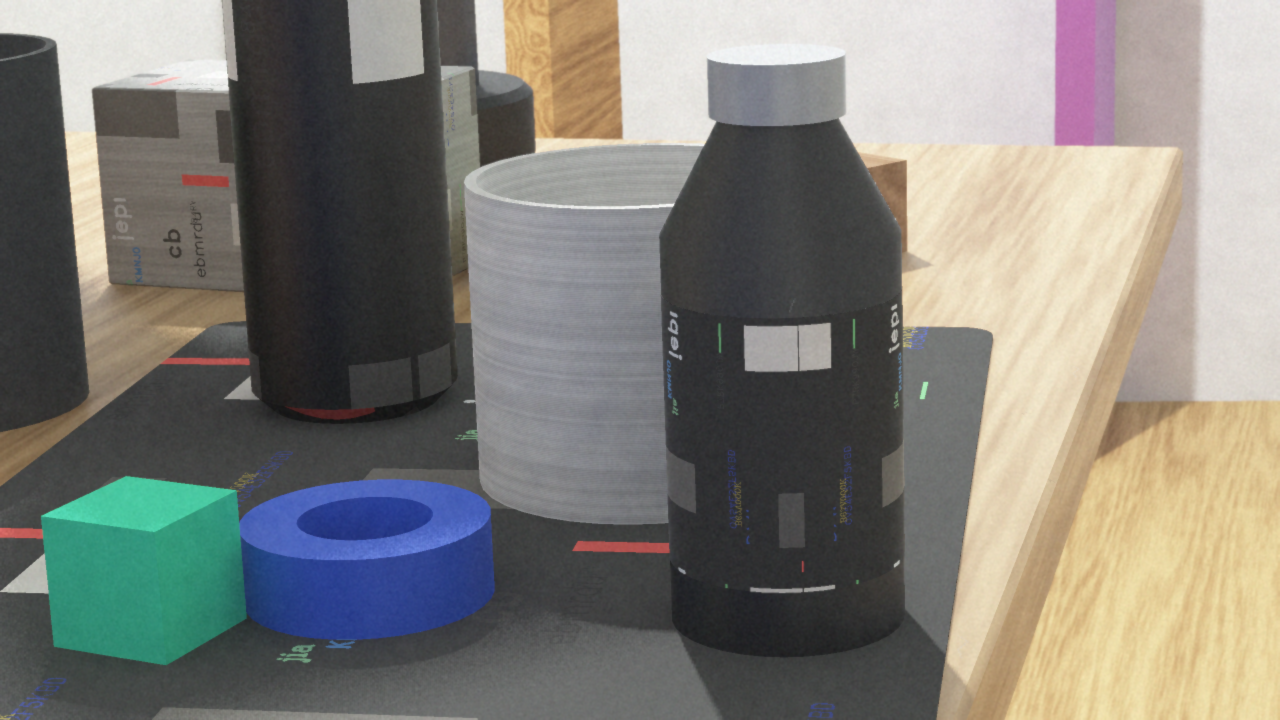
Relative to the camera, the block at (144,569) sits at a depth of fifty-seven centimetres.
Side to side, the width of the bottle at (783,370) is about five centimetres.
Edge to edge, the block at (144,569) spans four centimetres.
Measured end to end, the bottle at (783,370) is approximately thirteen centimetres.
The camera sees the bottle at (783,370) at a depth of fifty-five centimetres.
